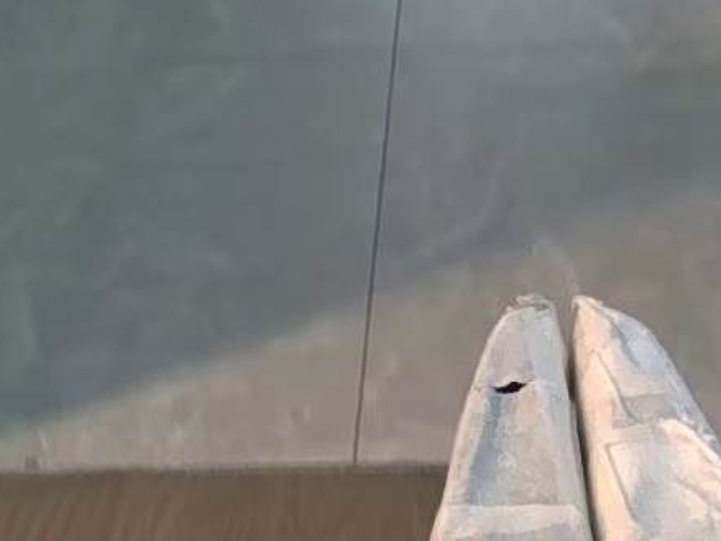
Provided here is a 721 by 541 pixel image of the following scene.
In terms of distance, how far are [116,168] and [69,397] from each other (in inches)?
13.47

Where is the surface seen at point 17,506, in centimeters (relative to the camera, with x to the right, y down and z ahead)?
(-29.8, 20.8, 93.2)

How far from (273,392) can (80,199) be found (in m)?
0.378

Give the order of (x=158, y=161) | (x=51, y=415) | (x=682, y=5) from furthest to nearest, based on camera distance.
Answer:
(x=682, y=5)
(x=158, y=161)
(x=51, y=415)

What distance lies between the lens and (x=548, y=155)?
3.926 feet

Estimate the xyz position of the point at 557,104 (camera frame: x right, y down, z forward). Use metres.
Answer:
(0.234, -0.193, 1.264)

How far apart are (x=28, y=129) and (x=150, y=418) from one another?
501 millimetres

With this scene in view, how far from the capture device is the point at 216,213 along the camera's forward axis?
46.70 inches

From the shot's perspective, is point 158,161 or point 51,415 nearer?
point 51,415

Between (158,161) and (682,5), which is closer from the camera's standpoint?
(158,161)

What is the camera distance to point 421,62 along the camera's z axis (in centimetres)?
135.4

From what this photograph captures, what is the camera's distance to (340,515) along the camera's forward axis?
888 millimetres

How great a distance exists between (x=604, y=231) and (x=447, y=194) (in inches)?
7.09

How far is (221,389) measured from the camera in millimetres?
1006

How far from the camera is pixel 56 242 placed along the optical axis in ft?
3.875

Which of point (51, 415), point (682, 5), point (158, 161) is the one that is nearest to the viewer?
point (51, 415)

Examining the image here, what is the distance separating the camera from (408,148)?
1.234m

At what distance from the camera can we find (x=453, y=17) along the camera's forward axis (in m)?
1.419

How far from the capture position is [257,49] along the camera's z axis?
4.626ft

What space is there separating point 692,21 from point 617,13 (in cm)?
9.6

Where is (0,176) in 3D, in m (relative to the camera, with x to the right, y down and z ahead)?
(-0.409, -0.102, 1.275)

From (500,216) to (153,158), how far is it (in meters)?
0.416
